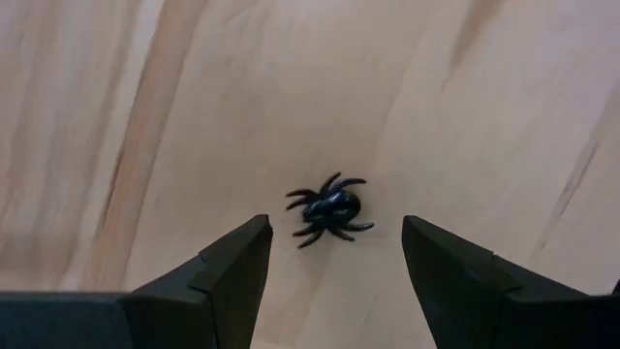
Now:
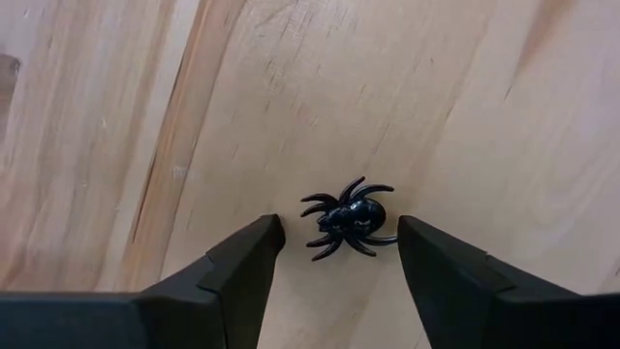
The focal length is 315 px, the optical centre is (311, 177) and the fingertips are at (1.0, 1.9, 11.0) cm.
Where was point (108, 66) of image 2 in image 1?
[78, 62]
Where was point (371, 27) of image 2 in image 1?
[319, 28]
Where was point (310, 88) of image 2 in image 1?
[268, 84]
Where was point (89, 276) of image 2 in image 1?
[61, 260]
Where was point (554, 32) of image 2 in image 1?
[481, 34]
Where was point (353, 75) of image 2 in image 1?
[305, 71]
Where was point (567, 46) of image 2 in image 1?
[492, 46]
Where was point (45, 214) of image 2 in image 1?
[17, 199]
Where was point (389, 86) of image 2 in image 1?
[338, 81]
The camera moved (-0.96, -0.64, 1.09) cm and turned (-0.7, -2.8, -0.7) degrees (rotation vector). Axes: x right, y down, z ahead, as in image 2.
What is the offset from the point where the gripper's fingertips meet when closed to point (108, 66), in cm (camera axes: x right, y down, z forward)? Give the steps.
In image 1: (78, 62)
Lens distortion: small
With the camera's turn undone = (78, 62) rotated by (0.7, 2.8, 0.7) degrees = (101, 59)
Parallax in x = 101 - 108 = -7 px, too small to triangulate
Depth ≈ 9.5 cm
Right of the camera = (x - centre x) * depth / focal length = (108 - 311) * 9.5 / 315 = -6.1 cm
Down from the camera = (y - centre y) * depth / focal length = (66 - 177) * 9.5 / 315 = -3.3 cm
From the fingertips = (right, down, depth) - fingertips = (-6.1, -3.3, 9.5) - (1.0, 1.9, 11.0) = (-7.1, -5.2, -1.5) cm
Between the fingers? no
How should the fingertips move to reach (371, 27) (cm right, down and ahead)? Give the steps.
In image 1: (319, 28)
Lens distortion: small
With the camera's turn undone = (319, 28) rotated by (0.7, 2.8, 0.7) degrees = (336, 23)
Parallax in x = 336 - 371 = -35 px
Pixels from centre = 336 - 311 = 25 px
Depth = (focal length * move right - pixels from centre * move ahead) / parallax = (315 * (-0.96) - 25 * 1.09) / (-35) = (-302.4 - 27.25) / (-35) = -329.65 / (-35) = 9.4 cm
Right of the camera = (x - centre x) * depth / focal length = (371 - 311) * 9.4 / 315 = 1.8 cm
Down from the camera = (y - centre y) * depth / focal length = (27 - 177) * 9.4 / 315 = -4.5 cm
From the fingertips = (right, down, depth) - fingertips = (1.8, -4.5, 9.4) - (1.0, 1.9, 11.0) = (0.8, -6.4, -1.6) cm
Between the fingers? no
